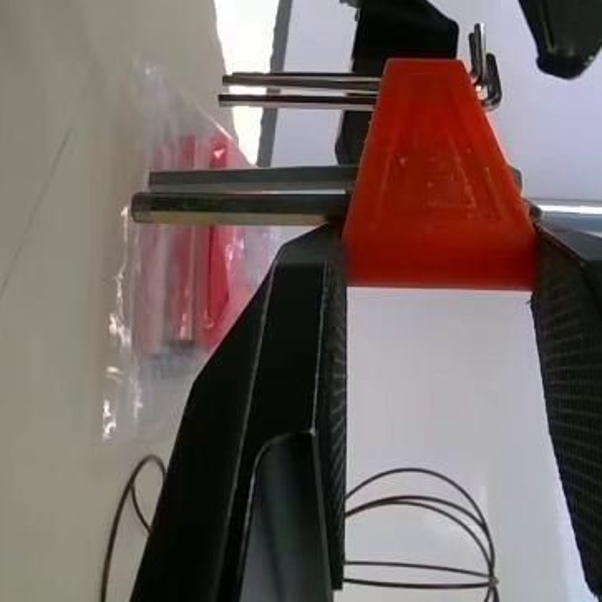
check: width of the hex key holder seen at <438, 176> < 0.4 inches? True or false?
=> false
